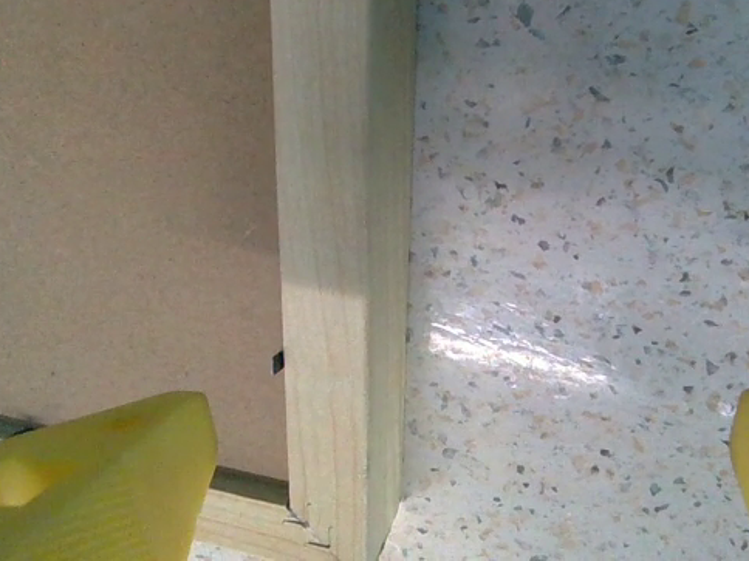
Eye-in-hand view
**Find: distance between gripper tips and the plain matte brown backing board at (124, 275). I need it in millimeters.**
~108 millimeters

